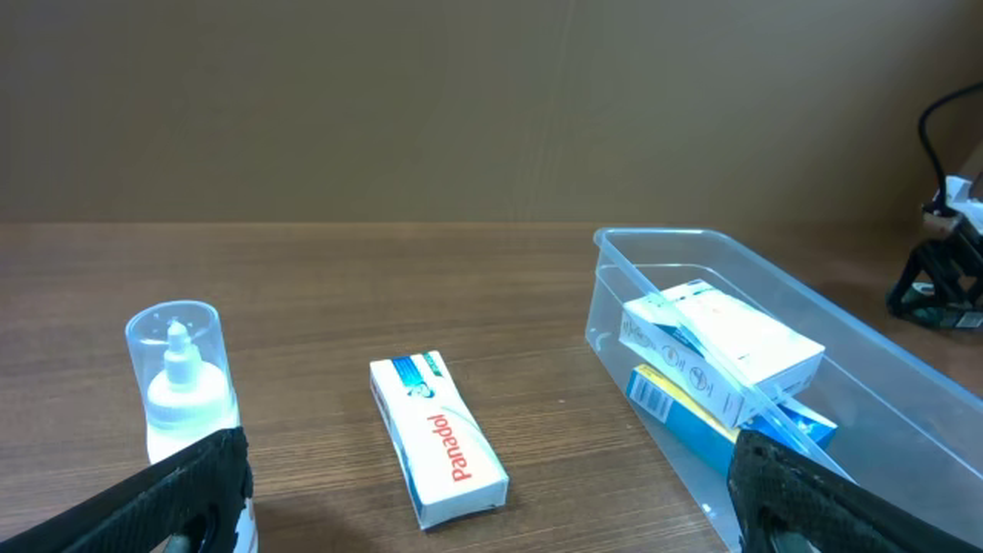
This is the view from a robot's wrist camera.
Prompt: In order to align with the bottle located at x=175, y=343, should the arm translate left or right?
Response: Left

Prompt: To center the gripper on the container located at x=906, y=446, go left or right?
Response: Right

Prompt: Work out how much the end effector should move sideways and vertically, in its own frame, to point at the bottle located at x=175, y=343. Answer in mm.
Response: Left by 116 millimetres and down by 30 millimetres

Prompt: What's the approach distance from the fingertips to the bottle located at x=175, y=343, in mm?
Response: Around 82 millimetres

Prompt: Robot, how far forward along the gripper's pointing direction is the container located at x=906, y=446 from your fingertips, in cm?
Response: Around 15.1 centimetres

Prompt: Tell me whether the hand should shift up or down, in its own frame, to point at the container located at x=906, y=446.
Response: Down

